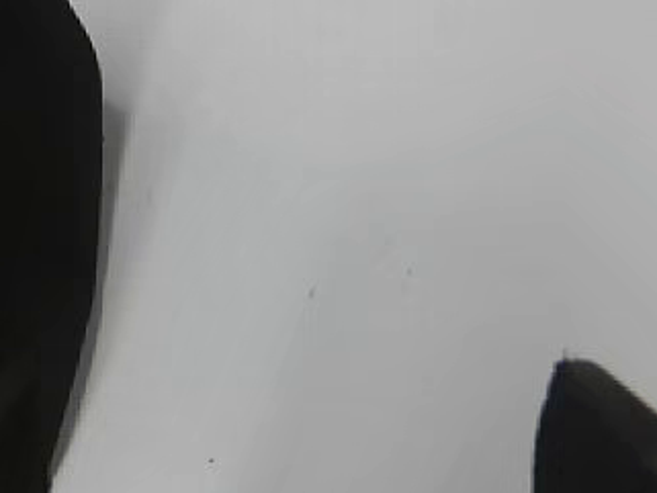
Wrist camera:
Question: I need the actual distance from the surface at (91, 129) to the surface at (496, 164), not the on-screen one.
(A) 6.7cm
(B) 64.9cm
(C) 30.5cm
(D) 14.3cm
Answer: (D) 14.3cm

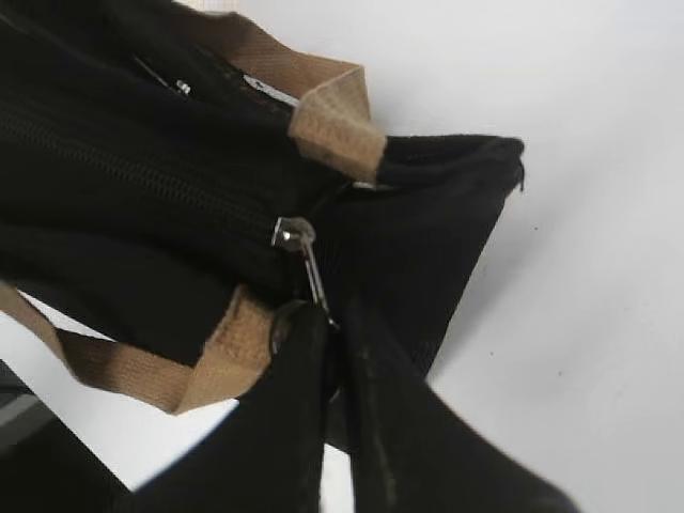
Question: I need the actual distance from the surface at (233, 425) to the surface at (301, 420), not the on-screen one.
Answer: 0.9cm

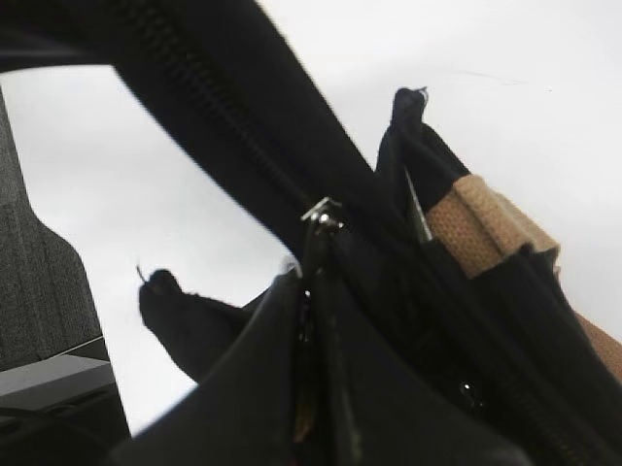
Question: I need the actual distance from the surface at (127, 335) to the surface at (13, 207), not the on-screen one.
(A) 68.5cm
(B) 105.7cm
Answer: (B) 105.7cm

